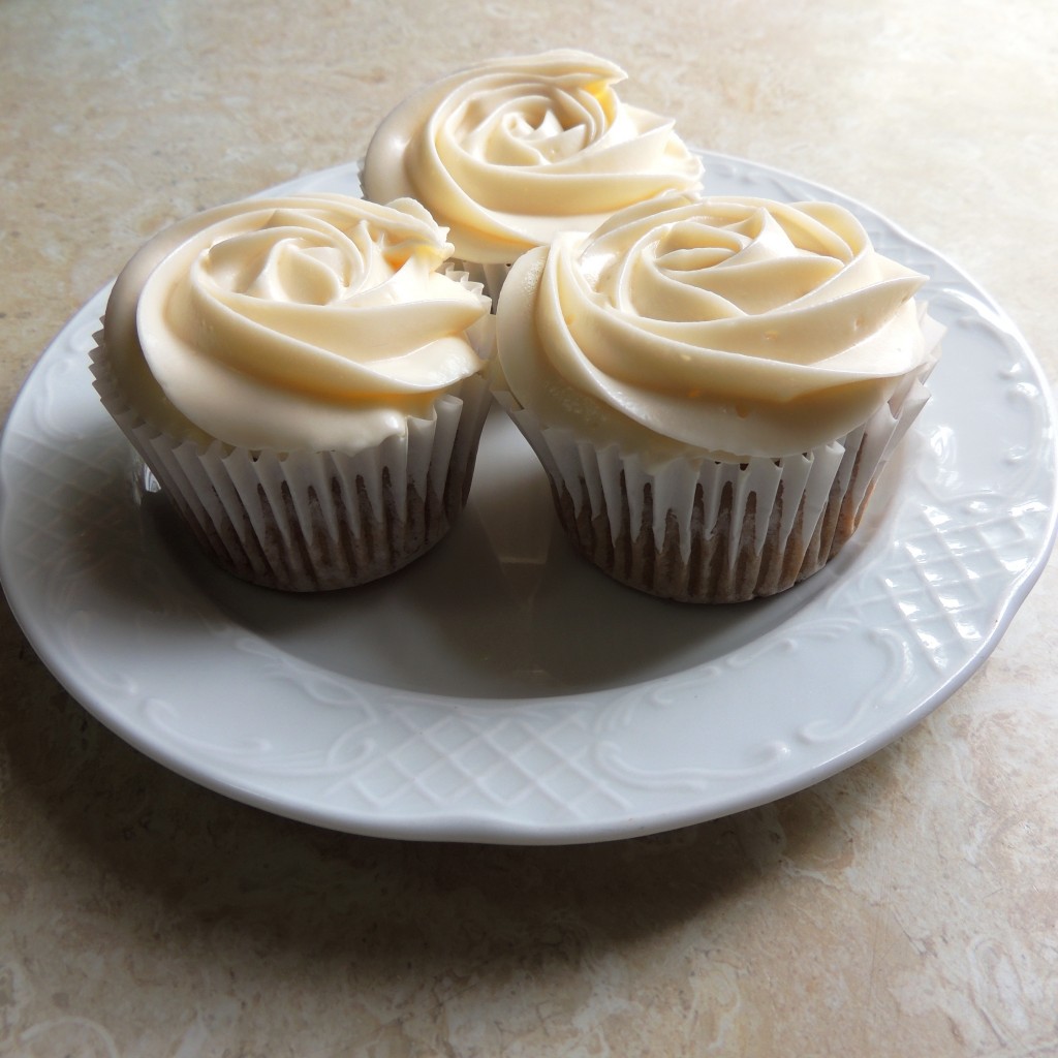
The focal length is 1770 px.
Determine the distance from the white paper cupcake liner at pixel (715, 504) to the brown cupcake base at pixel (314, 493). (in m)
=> I get 0.070m.
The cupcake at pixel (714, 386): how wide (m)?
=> About 0.072m, judging by the image.
